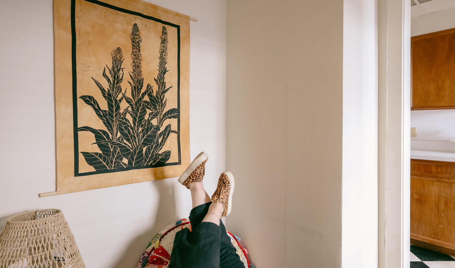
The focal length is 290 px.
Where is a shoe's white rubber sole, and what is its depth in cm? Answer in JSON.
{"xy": [230, 191], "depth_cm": 139.8}
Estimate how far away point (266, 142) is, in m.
1.546
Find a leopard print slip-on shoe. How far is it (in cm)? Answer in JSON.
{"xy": [224, 192], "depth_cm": 137.6}
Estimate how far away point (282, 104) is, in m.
1.459
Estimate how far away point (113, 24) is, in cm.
131.6
